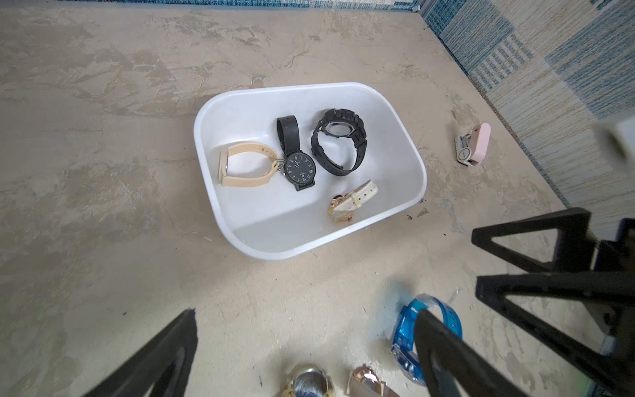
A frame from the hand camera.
[request] Which of these is nearer to the robot's fingertips: the white storage box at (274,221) or the cream-strapped watch at (250,146)?
[reply] the white storage box
[request] what's the side-to-side gap from the fingers to the black rubber watch at (340,123)
[reply] right: 4 cm
